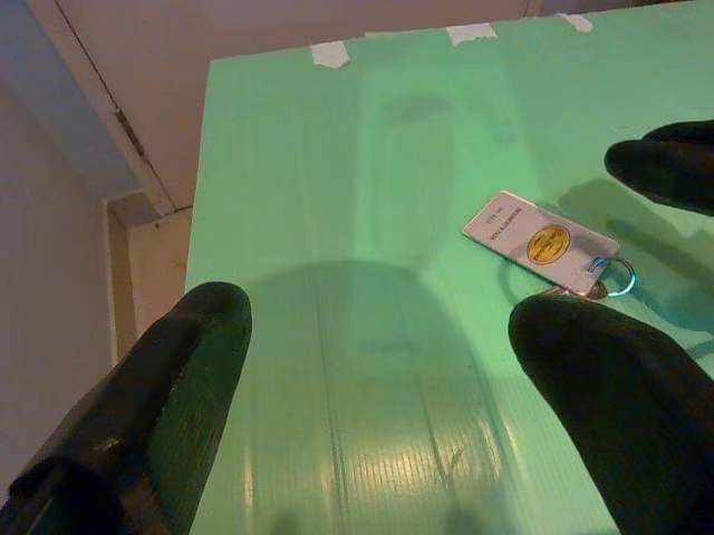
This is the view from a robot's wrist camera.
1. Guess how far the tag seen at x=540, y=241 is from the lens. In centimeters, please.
27.9 centimeters
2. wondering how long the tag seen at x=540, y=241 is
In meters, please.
0.080 meters
